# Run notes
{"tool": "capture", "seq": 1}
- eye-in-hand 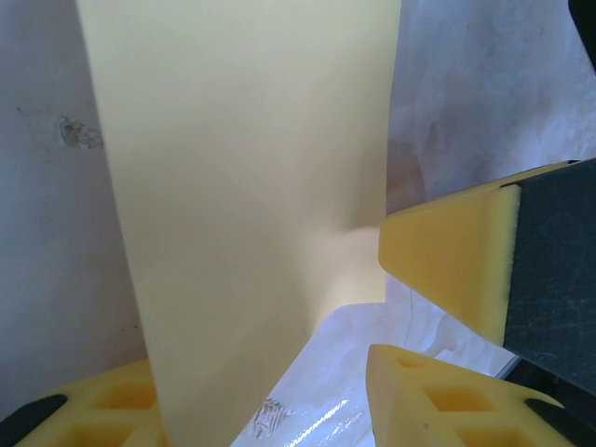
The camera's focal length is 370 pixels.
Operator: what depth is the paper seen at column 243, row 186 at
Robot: ~0.086 m
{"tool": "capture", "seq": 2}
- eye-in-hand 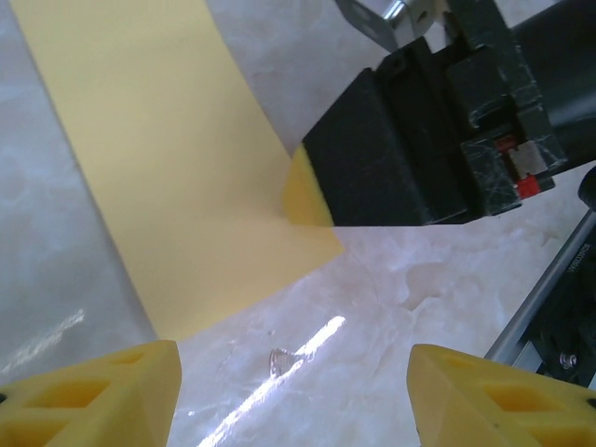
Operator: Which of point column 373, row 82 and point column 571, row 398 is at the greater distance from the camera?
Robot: point column 373, row 82
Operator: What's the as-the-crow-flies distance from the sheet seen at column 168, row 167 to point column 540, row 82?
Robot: ~0.158 m
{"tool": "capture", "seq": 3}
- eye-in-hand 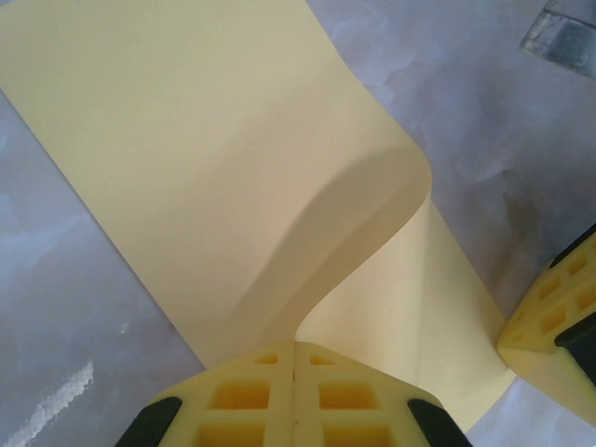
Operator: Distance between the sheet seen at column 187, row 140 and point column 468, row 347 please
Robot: ~0.121 m
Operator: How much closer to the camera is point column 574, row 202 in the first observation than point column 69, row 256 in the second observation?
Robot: 0.099 m
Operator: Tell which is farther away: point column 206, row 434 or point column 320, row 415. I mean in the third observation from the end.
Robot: point column 320, row 415
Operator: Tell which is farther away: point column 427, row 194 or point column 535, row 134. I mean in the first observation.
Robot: point column 535, row 134
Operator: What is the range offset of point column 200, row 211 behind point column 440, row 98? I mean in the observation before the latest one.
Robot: ~0.080 m
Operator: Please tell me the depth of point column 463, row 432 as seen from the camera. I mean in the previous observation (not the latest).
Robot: ~0.066 m
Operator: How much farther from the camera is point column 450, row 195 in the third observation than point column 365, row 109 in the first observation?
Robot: 0.024 m
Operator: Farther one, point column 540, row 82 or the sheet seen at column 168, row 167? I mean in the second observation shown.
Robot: the sheet seen at column 168, row 167
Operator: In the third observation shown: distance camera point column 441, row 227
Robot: ~0.133 m
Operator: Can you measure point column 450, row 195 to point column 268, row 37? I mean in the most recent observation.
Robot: ~0.085 m
